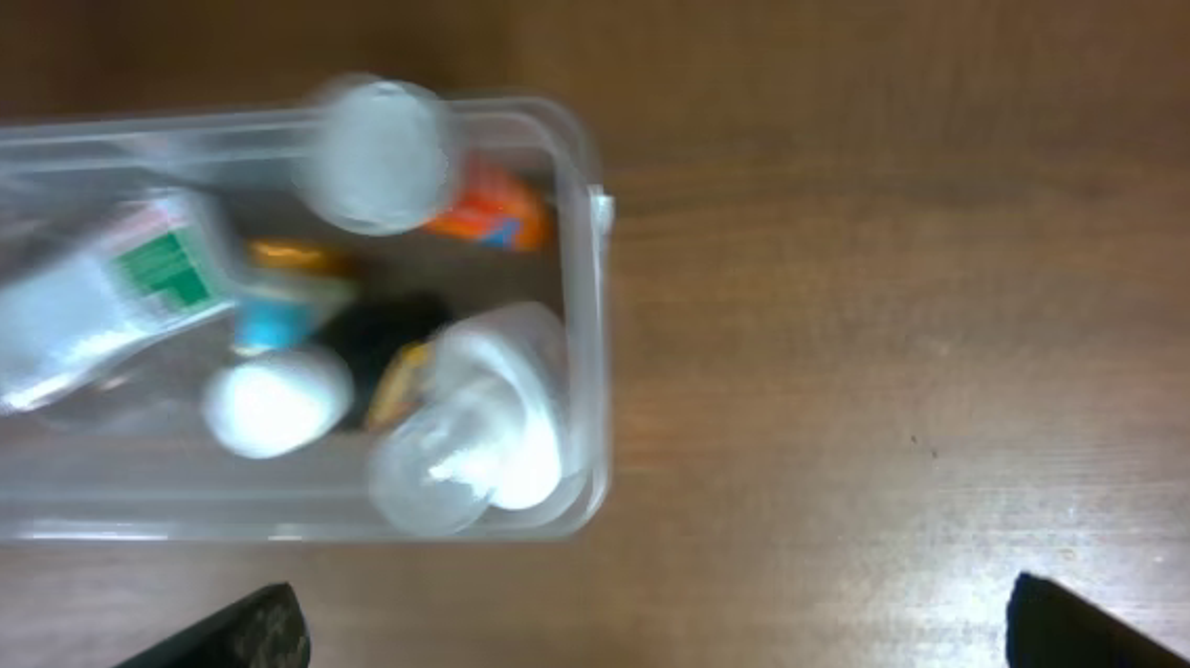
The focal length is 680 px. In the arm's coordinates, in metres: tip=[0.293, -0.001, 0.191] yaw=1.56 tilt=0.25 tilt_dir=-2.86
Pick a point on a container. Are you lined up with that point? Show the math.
Container: pixel (107, 468)
Going straight down, the gripper lands at: (669, 367)
Error right in the image ≈ -0.277 m
Error up in the image ≈ -0.055 m
Image right, in the arm's axes = (cos(yaw), sin(yaw)) = (cos(1.56), sin(1.56)) = (0.011, 1.000)
Image up, in the arm's axes = (-sin(yaw), cos(yaw)) = (-1.000, 0.011)
Move = error right × image right + error up × image up = -0.277 × (0.011, 1.000) + (-0.055) × (-1.000, 0.011) = (0.052, -0.278) m
Target = tip + move = (0.293, -0.001) + (0.052, -0.278) = (0.345, -0.279) m
Length of the move = √(0.052² + (-0.278)²) = 0.283 m
Lined up (within 0.02 m)? 0.283 ≥ 0.02, so no
